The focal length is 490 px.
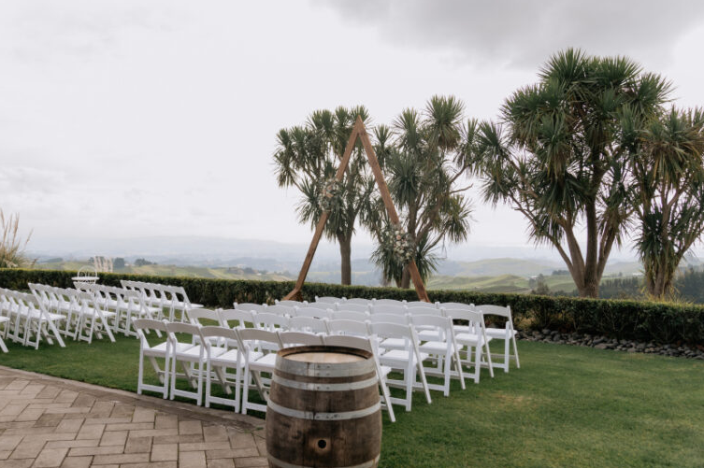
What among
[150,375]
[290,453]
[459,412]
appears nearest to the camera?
[290,453]

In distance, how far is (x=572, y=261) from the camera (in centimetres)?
1175

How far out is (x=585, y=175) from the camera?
11.2 metres

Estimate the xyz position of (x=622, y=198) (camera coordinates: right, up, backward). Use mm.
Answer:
(5705, 755, -10426)

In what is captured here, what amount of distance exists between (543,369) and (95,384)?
4.96m

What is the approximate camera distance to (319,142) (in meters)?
15.2

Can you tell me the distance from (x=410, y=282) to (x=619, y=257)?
508cm

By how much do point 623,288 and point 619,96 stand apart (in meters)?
4.22

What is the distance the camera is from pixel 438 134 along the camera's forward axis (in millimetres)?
13433

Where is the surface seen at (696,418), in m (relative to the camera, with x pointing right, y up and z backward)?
(2.87, -1.54, -4.16)

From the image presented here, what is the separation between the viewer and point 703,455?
3.33m

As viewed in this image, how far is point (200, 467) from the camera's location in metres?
2.86

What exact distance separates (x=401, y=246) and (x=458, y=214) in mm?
5253

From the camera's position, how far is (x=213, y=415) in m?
3.84

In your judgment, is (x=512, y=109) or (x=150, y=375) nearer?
(x=150, y=375)

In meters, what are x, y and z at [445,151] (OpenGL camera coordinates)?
(2.62, 2.32, -13.77)

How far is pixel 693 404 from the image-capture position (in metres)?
4.63

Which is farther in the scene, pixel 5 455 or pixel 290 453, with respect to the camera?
pixel 5 455

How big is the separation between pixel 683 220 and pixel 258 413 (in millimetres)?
9612

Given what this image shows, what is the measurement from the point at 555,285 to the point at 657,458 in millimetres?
7773

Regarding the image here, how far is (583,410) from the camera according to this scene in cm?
428

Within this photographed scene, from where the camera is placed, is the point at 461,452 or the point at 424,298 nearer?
the point at 461,452

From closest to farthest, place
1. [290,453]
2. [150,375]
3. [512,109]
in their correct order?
[290,453], [150,375], [512,109]
